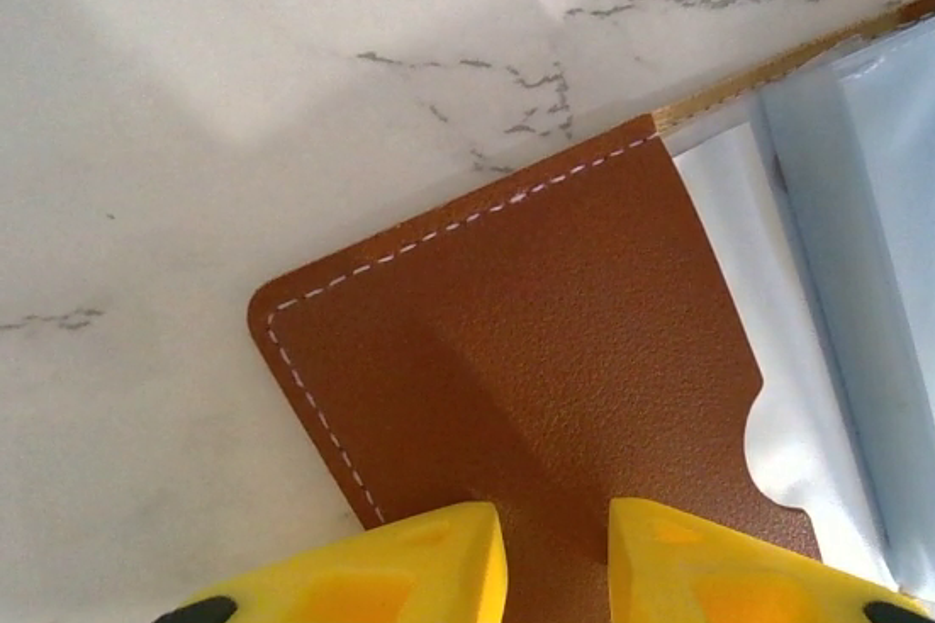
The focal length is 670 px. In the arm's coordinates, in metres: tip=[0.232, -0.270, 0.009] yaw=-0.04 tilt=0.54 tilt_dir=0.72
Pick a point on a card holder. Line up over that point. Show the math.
Card holder: at (528, 364)
Going straight down, the gripper lands at: (547, 533)
Offset right in the image ≈ -0.004 m
Offset up in the image ≈ 0.026 m
Image right, in the arm's axes = (cos(yaw), sin(yaw)) = (cos(-0.04), sin(-0.04)) = (0.999, -0.040)
Image up, in the arm's axes = (-sin(yaw), cos(yaw)) = (0.040, 0.999)
Move = offset right × image right + offset up × image up = -0.004 × (0.999, -0.040) + 0.026 × (0.040, 0.999) = (-0.003, 0.026) m
Goal = tip + move = (0.232, -0.270) + (-0.003, 0.026) = (0.229, -0.244) m
Length of the move = √((-0.003)² + 0.026²) = 0.026 m
Lined up already (within 0.02 m)? 0.026 ≥ 0.02, so no
